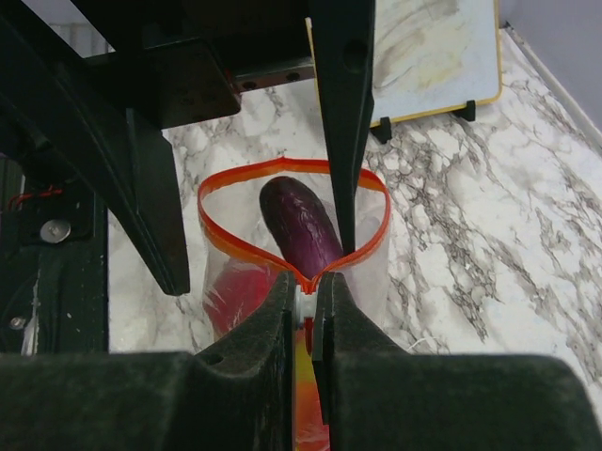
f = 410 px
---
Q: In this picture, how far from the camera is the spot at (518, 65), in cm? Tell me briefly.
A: Looks like 69.9 centimetres.
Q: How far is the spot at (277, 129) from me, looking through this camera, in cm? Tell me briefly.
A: Approximately 56.8 centimetres.
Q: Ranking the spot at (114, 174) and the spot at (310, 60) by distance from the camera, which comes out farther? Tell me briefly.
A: the spot at (310, 60)
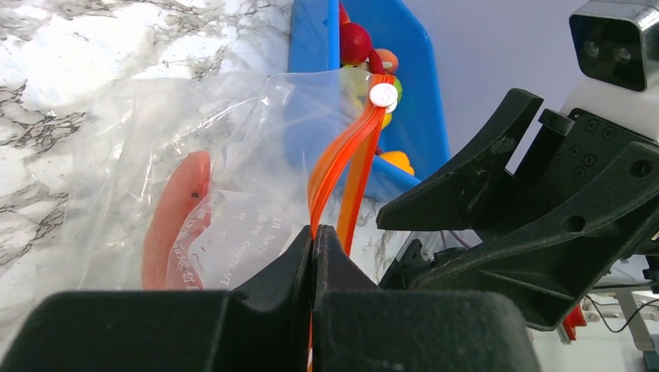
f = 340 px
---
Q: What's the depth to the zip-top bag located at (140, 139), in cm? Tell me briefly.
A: Roughly 33.5 centimetres.
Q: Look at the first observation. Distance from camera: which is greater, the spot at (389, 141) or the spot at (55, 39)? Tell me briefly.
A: Probably the spot at (389, 141).
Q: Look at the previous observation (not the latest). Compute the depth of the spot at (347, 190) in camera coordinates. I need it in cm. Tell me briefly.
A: Around 14.6 centimetres.
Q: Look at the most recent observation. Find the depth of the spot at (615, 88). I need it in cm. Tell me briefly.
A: 17.6 centimetres, roughly.
